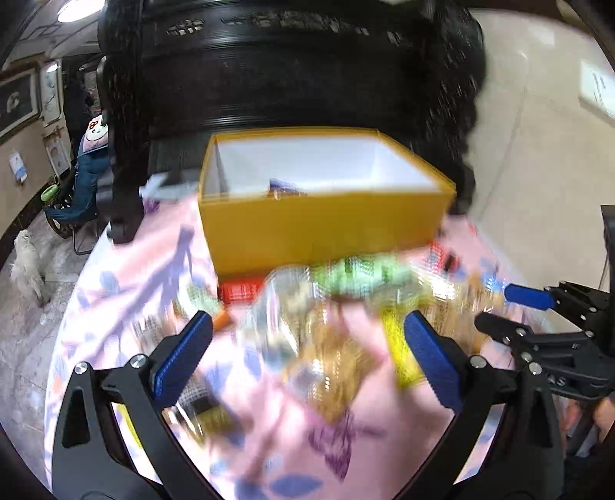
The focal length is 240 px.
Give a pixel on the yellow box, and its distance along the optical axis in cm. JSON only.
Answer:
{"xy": [319, 227], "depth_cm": 25.1}

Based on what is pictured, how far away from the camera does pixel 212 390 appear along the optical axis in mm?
178

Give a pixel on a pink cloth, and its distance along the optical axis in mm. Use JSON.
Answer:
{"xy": [115, 307], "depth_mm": 217}

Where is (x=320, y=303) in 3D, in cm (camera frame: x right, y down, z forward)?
(1.3, 5.7, 22.5)

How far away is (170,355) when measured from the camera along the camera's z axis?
7.1 cm

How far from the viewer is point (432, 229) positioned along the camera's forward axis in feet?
1.039

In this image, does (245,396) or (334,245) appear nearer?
(245,396)

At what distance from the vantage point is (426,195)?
0.860 feet

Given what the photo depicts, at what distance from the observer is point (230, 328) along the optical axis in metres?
0.233

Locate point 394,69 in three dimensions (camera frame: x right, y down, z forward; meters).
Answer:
(0.186, -0.375, 0.377)

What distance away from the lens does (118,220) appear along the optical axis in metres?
0.283

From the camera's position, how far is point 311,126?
1.457ft

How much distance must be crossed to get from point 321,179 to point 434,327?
346 millimetres

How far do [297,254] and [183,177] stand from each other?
37.4 centimetres

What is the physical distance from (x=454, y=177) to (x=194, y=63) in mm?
558

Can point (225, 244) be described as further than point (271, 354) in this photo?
Yes

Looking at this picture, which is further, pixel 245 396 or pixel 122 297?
pixel 122 297

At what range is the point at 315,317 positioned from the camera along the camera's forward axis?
21.5 cm

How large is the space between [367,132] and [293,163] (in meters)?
0.159
